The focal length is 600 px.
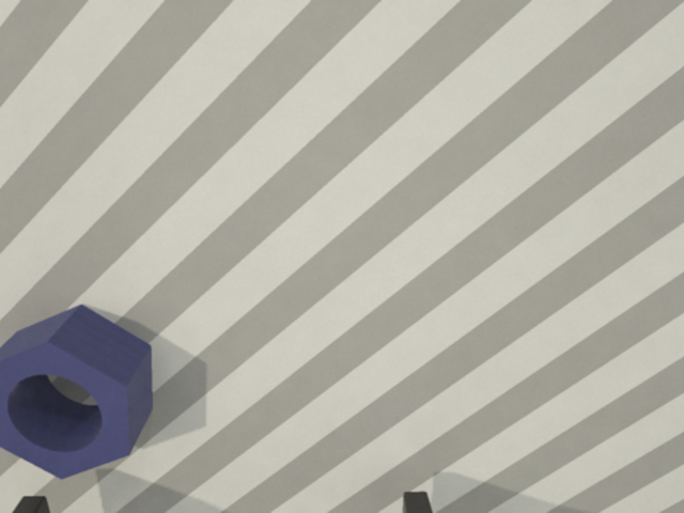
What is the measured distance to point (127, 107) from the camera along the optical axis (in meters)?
0.121

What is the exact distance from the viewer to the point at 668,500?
157 mm

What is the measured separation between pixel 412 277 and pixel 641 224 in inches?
1.94

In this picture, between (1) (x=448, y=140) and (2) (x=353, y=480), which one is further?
(2) (x=353, y=480)

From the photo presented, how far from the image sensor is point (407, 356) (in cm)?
14.2

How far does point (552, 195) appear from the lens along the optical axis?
0.126 m

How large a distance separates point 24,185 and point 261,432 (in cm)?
8.0

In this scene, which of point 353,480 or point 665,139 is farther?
point 353,480

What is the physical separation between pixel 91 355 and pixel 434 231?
7.8 cm

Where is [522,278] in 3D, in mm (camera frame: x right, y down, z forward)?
(40, 5, 133)

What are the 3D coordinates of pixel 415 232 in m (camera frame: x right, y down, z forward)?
(0.016, -0.005, 0.130)

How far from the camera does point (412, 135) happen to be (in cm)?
12.2

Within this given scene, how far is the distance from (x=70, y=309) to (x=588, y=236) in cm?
11.7

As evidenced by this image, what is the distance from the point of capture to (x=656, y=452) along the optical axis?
0.495 feet

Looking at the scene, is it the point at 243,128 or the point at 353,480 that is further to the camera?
the point at 353,480

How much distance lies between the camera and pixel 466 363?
14.2 cm

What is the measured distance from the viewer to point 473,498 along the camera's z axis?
0.158 meters
